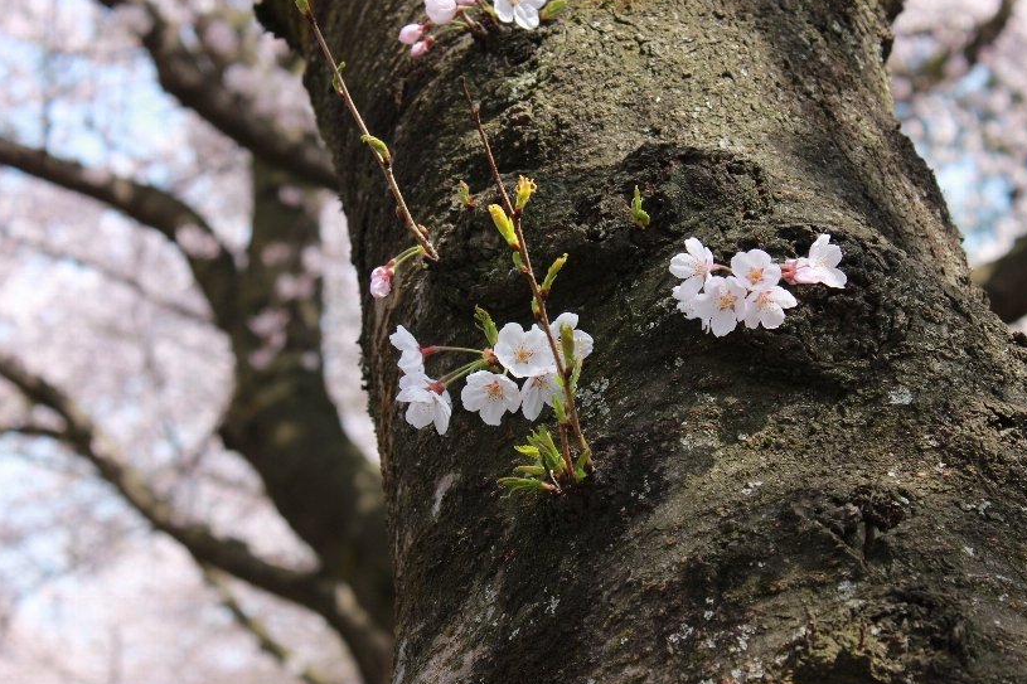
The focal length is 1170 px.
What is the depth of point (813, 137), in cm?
63.8
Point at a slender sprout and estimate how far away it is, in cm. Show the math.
Pixel: (536, 292)
Endpoints: (464, 81), (589, 470)
Apparent size = √((589 - 464)² + (470 - 81)²) = 409 px
Physical size ≈ 18.3 cm
Depth = focal length × physical size / apparent size = 1170 × 18.3 / 409 = 52.3 cm
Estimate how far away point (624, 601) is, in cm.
50.2
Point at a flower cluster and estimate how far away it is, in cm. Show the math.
Pixel: (485, 373)
Endpoints: (397, 396), (594, 345)
Apparent size = √((594 - 397)² + (396 - 345)²) = 203 px
Physical size ≈ 9.7 cm
Depth = focal length × physical size / apparent size = 1170 × 9.7 / 203 = 55.9 cm
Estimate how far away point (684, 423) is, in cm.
53.9
